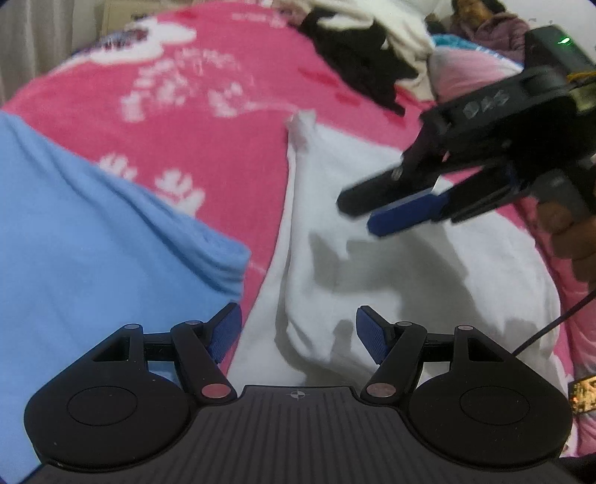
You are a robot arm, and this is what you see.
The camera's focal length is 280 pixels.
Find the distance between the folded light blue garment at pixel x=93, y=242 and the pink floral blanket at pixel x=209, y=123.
Around 14.6 cm, point to point.

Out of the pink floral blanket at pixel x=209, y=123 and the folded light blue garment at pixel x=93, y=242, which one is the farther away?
The pink floral blanket is the more distant one.

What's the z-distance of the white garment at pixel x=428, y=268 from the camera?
Close to 23.3 cm.

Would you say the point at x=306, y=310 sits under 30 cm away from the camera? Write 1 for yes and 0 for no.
1

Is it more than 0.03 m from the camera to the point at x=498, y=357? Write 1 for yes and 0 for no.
1

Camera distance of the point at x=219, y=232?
The point at x=219, y=232 sits about 17.3 cm away.

